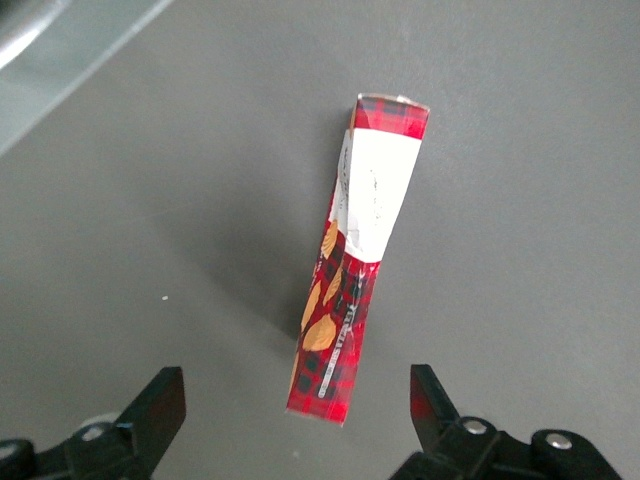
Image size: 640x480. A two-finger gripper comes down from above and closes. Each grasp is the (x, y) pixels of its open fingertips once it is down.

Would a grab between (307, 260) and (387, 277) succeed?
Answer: Yes

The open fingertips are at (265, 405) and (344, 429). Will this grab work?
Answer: No

